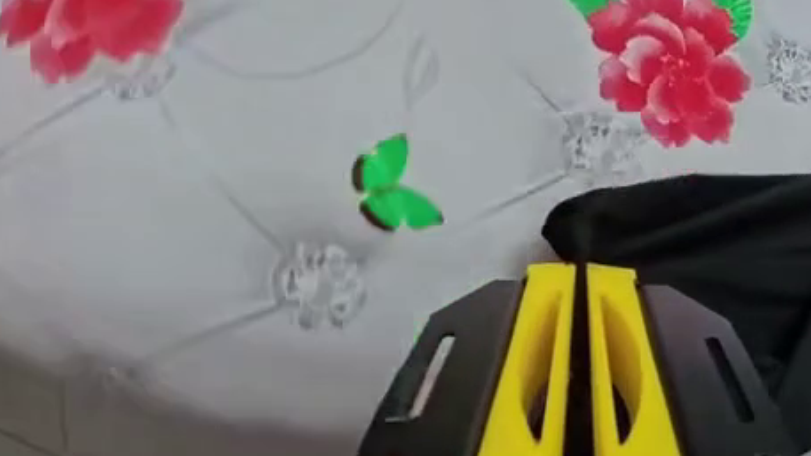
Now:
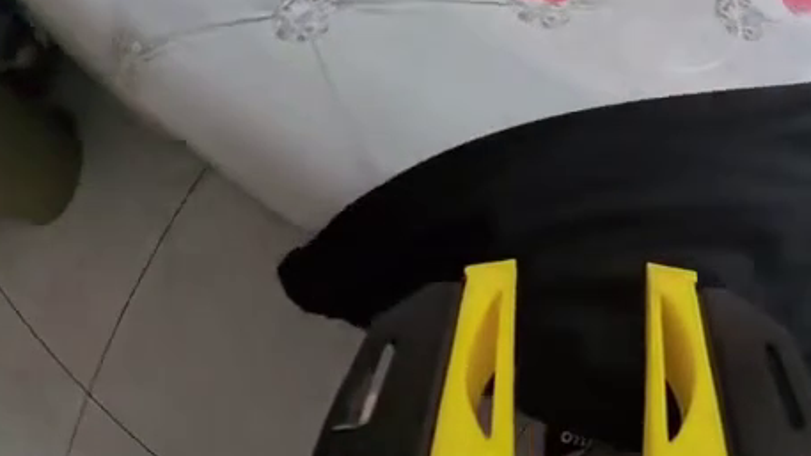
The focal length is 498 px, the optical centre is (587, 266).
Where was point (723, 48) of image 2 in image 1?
[387, 3]
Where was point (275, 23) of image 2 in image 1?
out of view
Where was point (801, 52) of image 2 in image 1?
out of view
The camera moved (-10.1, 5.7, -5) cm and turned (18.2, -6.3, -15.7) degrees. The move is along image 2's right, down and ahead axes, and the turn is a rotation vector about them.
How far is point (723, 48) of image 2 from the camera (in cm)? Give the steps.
Match in image 1: (387, 3)
Lens distortion: too large to triangulate
Estimated depth ≈ 23.1 cm
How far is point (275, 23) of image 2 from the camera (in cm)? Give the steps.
Match in image 1: out of view, so can't triangulate
Estimated depth ≈ 17.8 cm
